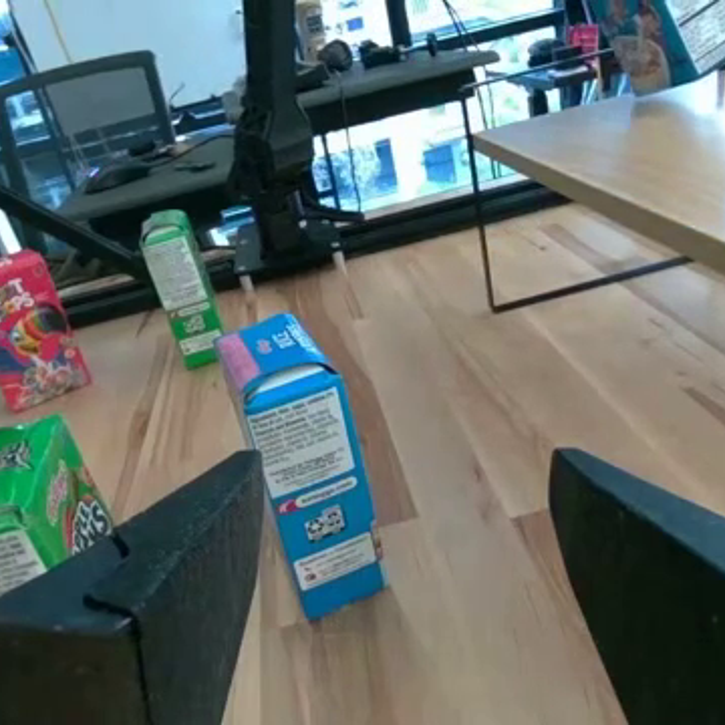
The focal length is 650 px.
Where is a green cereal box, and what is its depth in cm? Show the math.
Pixel: (176, 270)
Opposite edges: (158, 212), (208, 363)
Span in pixels = sqrt((208 - 158)^2 + (363 - 212)^2) = 159 px
Actual span ≈ 13.8 cm
Depth = focal length * actual span / span in pixels = 650 * 13.8 / 159 = 56.4 cm
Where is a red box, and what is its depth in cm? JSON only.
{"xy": [3, 288], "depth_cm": 54.5}
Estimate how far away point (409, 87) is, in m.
1.098
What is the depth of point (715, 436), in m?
0.358
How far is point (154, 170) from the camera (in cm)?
125.5
